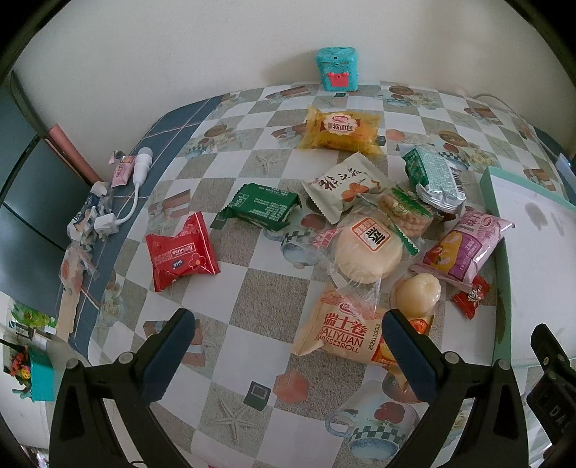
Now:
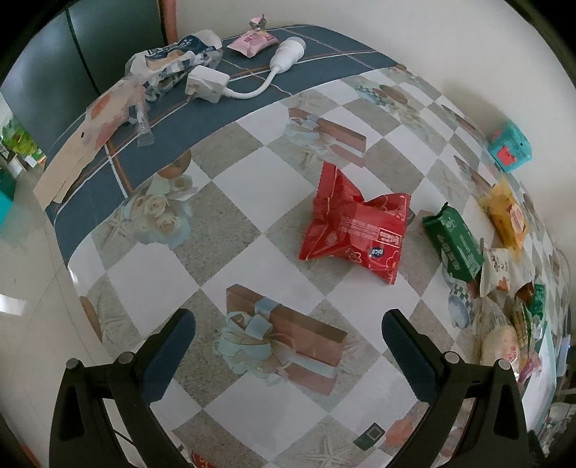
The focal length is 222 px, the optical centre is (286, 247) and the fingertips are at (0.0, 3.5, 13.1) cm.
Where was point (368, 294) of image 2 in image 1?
[205, 288]
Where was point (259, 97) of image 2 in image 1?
[135, 212]
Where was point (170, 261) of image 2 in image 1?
[121, 327]
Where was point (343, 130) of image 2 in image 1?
[175, 197]
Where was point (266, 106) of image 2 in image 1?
[138, 215]
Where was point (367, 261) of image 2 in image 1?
[176, 272]
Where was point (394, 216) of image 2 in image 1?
[184, 234]
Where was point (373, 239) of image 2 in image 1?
[171, 258]
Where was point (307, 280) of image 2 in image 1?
[171, 301]
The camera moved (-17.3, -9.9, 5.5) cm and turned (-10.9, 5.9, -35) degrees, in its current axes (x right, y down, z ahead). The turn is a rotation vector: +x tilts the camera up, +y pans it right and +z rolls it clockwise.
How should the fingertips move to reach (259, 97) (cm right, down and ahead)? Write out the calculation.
Same point in image 1: (135, 212)
Lens distortion: too large to triangulate
Depth ~ 22.2 cm
Right of the camera ~ -3.3 cm
Down from the camera ~ -18.2 cm
Offset = (right, down, depth) - fingertips = (-3.3, -18.2, 22.2) - (0.0, 3.5, 13.1) = (-3.3, -21.7, 9.1) cm
Between the fingers? no
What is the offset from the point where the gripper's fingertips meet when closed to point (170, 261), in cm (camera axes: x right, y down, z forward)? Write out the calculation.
Same point in image 1: (121, 327)
Lens distortion: too large to triangulate
Depth ~ 15.4 cm
Right of the camera ~ -9.0 cm
Down from the camera ~ 1.1 cm
Offset = (right, down, depth) - fingertips = (-9.0, 1.1, 15.4) - (0.0, 3.5, 13.1) = (-9.0, -2.4, 2.3) cm
Between the fingers? no
